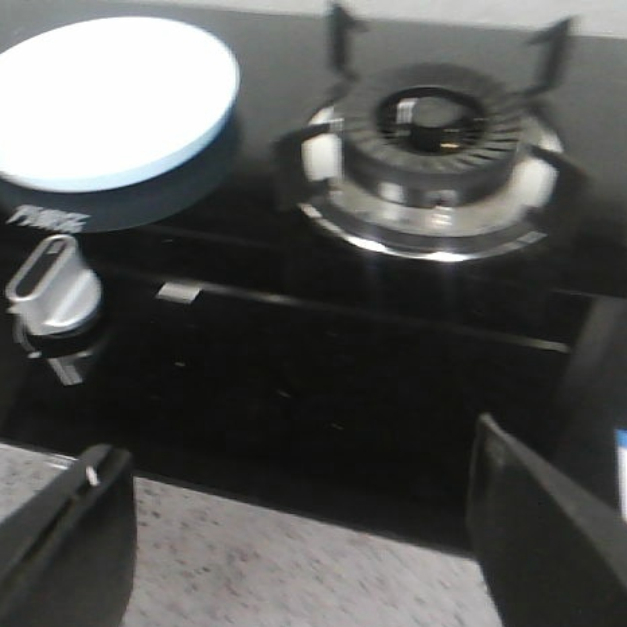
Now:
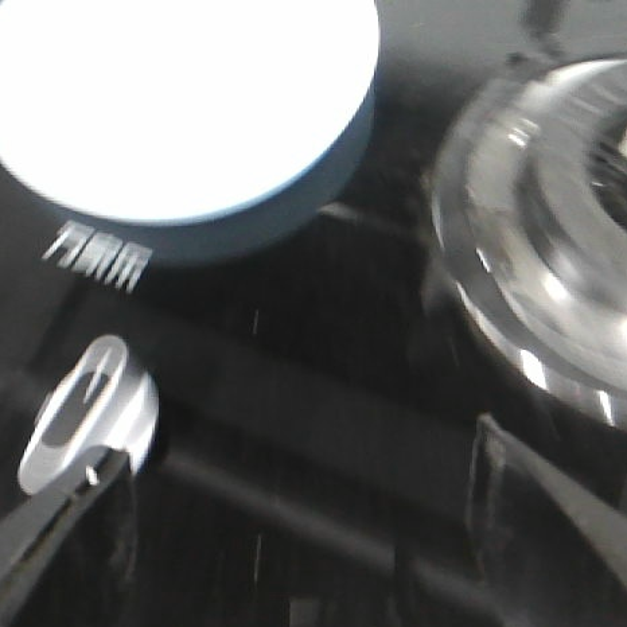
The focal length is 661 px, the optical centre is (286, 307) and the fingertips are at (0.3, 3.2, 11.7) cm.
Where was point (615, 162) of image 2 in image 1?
[395, 130]
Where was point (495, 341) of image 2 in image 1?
[333, 231]
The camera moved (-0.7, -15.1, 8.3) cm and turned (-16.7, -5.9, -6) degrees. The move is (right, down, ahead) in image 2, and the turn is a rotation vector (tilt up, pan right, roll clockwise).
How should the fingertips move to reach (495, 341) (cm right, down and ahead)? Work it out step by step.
Match in image 1: (333, 231)
Lens distortion: small
Corrected for the turn = (333, 231) rotated by (16.7, 5.9, 6) degrees = (428, 30)
Shift in y = 30 − 341 = -311 px
Pixels from centre = 30 − 307 = -277 px
Depth = (focal length × move down − pixels from centre × move ahead) ÷ shift = (661 × (-15.1) − (-277) × 8.3) ÷ (-311) = (-9981.1 − (-2299.1)) ÷ (-311) = -7682 ÷ (-311) = 24.7 cm
Right of the camera = (x − centre x) × depth ÷ focal length = (495 − 286) × 24.7 ÷ 661 = 7.8 cm
Down from the camera = (y − centre y) × depth ÷ focal length = (341 − 307) × 24.7 ÷ 661 = 1.3 cm
From the fingertips = (right, down, depth) − fingertips = (7.8, 1.3, 24.7) − (0.3, 3.2, 11.7) = (7.5, -1.9, 13.0) cm
Would the fingertips close on that exact spot? no
